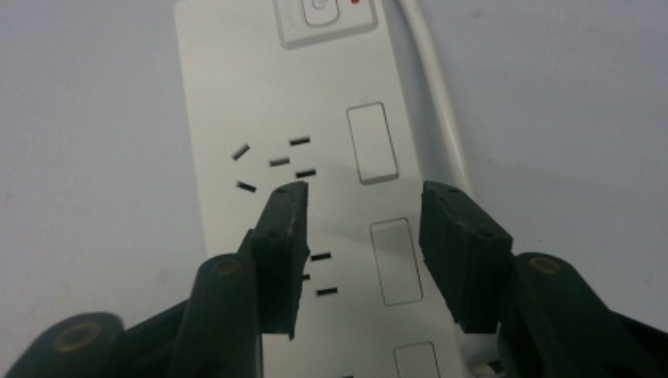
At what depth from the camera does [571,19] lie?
0.496 ft

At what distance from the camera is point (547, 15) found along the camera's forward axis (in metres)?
0.152

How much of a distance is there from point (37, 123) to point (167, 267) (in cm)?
10.1

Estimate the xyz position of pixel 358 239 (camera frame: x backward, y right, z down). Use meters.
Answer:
(-0.126, 0.009, 0.018)

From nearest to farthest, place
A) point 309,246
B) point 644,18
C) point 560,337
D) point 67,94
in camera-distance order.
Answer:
point 560,337
point 309,246
point 644,18
point 67,94

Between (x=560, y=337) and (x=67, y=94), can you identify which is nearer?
(x=560, y=337)

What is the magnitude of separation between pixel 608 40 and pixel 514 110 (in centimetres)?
5.0

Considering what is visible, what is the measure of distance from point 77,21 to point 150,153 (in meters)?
0.082

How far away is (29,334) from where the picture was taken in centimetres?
16.1

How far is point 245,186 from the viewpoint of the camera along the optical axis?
0.132 metres

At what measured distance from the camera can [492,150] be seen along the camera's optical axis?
14.9cm

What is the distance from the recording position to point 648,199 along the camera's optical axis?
14.2 cm

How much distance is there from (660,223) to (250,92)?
174mm

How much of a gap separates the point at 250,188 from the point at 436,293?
0.256 feet

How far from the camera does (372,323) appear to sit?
123mm

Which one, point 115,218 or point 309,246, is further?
point 115,218

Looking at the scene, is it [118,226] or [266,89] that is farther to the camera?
[118,226]

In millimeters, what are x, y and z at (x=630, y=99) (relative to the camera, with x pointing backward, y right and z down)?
(-146, 126, -38)

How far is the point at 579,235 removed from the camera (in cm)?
14.3

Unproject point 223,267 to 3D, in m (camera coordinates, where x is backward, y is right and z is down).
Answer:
(-0.069, -0.022, 0.016)

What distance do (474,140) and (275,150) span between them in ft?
0.280

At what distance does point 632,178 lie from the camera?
0.143 meters

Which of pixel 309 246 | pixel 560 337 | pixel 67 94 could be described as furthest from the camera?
pixel 67 94
